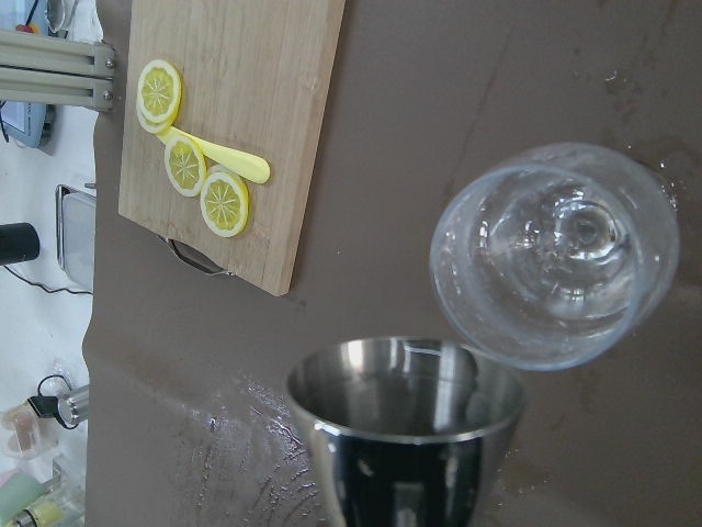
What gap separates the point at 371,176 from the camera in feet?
1.314

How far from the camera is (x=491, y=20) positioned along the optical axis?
330 millimetres

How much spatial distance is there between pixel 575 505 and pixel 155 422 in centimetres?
48.7

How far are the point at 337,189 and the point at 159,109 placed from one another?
0.197 m

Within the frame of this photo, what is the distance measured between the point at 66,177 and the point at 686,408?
0.879 meters

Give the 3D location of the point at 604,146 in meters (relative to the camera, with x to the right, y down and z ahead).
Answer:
(0.153, -0.072, 0.308)

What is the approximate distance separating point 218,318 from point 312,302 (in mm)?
128

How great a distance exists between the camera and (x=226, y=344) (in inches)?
20.95

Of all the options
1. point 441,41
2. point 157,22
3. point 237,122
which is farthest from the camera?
point 157,22

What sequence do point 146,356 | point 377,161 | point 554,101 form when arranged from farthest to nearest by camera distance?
point 146,356 → point 377,161 → point 554,101

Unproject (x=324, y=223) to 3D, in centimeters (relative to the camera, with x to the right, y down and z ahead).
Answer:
(-2.3, -3.7, 43.4)

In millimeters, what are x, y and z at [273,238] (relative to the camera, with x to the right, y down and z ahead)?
(-68, -24, 445)

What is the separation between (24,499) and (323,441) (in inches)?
39.94

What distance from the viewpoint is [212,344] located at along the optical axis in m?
0.544

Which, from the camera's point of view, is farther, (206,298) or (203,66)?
(206,298)

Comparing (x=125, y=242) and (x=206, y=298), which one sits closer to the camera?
(x=206, y=298)

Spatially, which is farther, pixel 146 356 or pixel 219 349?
pixel 146 356

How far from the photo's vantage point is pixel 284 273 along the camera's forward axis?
0.451m

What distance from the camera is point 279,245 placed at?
17.45 inches

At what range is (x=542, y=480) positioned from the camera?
1.213ft

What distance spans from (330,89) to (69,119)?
1.904 ft

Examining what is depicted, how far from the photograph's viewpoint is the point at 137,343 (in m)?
0.621

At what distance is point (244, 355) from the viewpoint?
0.521 meters
